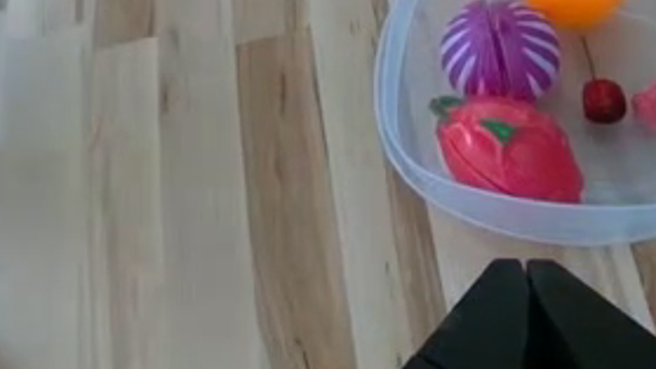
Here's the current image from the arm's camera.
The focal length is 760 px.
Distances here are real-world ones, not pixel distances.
<question>dist point (386, 38) to point (290, 160)?</question>
<answer>~8.3 cm.</answer>
<question>How far is point (163, 334) from me, looking through this camera?</question>
<answer>~37.6 cm.</answer>
<question>73 cm — is point (457, 102) closer than that to the camera?</question>
<answer>Yes.</answer>
<question>What is the direct line distance between point (457, 102) and point (137, 285)?</question>
<answer>~17.8 cm.</answer>
<question>Could you estimate how far point (551, 22) is from the camera?</question>
<answer>~36.1 cm.</answer>
<question>Please determine how far apart point (610, 156) and point (551, 22) are.</question>
<answer>~7.2 cm.</answer>
<question>distance camera point (137, 285)</question>
<answer>~39.0 cm.</answer>
